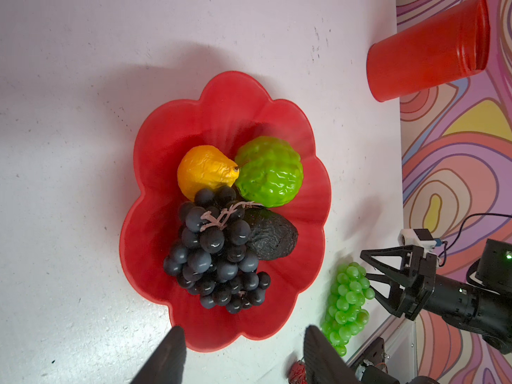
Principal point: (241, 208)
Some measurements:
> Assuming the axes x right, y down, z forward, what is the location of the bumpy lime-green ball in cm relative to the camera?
(2.6, -3.2, 23.2)
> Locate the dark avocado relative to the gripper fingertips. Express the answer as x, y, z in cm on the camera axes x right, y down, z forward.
(3.0, -2.3, 15.1)
